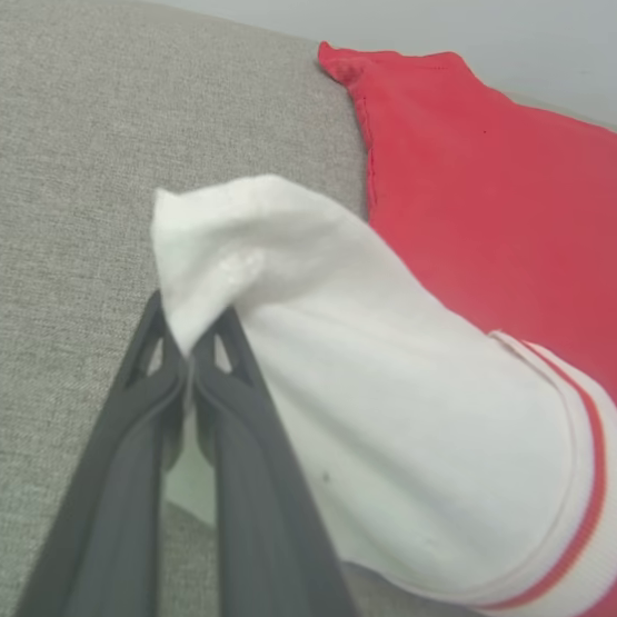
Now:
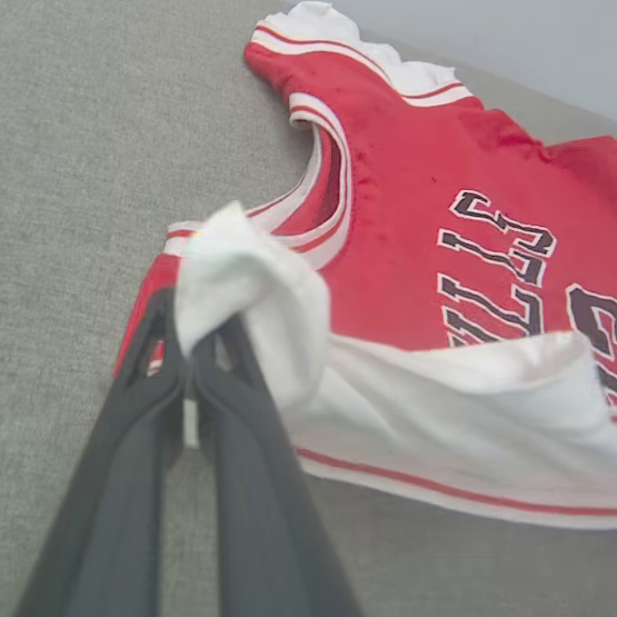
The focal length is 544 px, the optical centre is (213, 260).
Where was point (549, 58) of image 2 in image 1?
[605, 82]
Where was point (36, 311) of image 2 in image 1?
out of view
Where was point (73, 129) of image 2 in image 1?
[44, 210]
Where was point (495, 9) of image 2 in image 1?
[540, 33]
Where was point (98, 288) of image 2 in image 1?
[65, 444]
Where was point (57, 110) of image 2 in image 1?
[25, 186]
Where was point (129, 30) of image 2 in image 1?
[122, 81]
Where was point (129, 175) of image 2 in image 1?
[115, 267]
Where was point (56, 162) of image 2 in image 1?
[17, 257]
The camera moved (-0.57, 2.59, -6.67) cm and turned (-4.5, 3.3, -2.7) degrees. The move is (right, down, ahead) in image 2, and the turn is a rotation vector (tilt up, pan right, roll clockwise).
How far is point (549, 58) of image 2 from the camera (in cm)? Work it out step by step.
In image 1: (605, 82)
Lens distortion: too large to triangulate
Depth ≈ 67.6 cm
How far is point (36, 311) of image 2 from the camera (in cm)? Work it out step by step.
In image 1: out of view, so can't triangulate
Depth ≈ 20.5 cm
